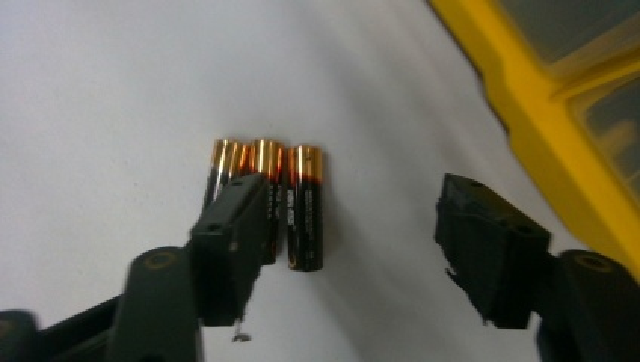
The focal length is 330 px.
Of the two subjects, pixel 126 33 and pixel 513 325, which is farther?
pixel 126 33

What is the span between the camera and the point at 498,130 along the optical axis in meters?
0.147

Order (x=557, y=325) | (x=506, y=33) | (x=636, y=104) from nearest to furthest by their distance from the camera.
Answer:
(x=557, y=325)
(x=636, y=104)
(x=506, y=33)

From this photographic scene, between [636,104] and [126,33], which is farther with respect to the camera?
[126,33]

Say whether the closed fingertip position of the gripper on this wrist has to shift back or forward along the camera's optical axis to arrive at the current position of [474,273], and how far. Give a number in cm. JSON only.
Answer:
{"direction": "back", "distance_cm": 3.0}

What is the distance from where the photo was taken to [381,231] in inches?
5.60

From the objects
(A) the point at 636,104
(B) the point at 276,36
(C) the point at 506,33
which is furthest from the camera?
(B) the point at 276,36

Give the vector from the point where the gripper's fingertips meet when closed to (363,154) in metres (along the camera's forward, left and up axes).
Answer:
(0.031, -0.010, 0.018)

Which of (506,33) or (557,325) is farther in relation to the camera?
(506,33)

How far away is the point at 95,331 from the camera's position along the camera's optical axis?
0.201ft

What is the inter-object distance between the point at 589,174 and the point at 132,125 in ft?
0.602

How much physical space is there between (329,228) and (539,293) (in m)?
0.083

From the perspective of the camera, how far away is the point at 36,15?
14.0 centimetres

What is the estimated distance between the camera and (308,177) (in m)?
0.131

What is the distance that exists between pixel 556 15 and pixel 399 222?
0.302ft

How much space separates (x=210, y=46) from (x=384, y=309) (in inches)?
5.40

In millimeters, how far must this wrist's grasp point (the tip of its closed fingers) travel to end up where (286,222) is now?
31

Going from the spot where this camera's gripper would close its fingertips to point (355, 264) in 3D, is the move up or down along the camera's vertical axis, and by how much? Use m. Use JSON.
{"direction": "down", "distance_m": 0.030}

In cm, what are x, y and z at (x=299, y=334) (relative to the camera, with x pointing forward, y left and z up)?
(13.8, 0.8, -6.5)

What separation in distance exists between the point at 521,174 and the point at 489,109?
0.107ft

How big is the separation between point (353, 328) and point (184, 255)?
9.7 cm

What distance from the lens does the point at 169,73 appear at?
0.141 metres

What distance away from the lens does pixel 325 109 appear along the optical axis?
0.472 feet

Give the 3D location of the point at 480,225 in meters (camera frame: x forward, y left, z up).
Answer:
(0.080, -0.039, -0.011)

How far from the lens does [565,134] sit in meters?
0.123

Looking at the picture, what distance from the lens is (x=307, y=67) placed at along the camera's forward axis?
14.4 cm

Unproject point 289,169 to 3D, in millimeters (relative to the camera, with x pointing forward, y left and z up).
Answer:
(135, 12, 4)
